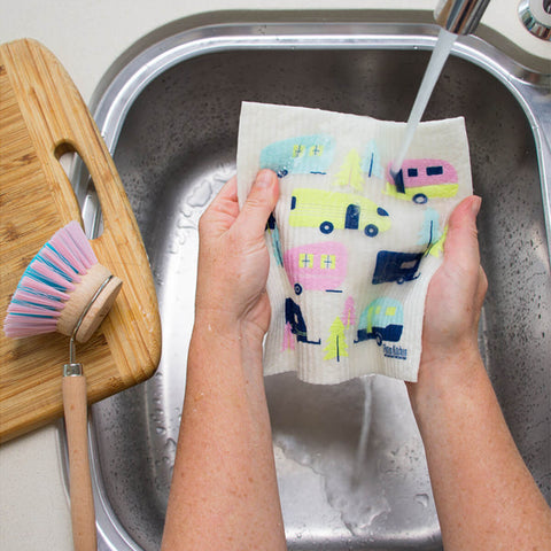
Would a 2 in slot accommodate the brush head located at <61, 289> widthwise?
no

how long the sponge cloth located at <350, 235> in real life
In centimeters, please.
around 20.0 cm

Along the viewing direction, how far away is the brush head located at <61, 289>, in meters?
around 0.533 m

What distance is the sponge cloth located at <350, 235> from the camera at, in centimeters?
around 56.7 cm

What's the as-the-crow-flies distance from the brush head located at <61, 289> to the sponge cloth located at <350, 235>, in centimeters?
around 21.4 cm

